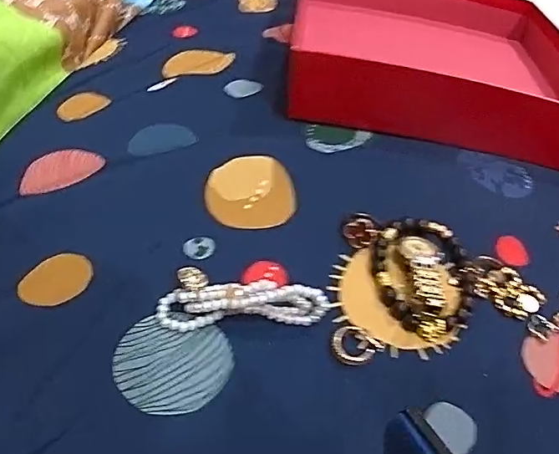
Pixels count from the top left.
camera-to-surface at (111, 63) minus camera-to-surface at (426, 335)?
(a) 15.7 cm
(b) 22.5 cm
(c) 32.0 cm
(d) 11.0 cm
a
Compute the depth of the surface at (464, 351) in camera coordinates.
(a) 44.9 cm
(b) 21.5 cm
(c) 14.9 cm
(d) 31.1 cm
b
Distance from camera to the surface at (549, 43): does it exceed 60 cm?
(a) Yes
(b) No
b
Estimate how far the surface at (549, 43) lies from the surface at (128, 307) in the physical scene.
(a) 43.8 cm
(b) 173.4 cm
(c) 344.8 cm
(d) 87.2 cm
a
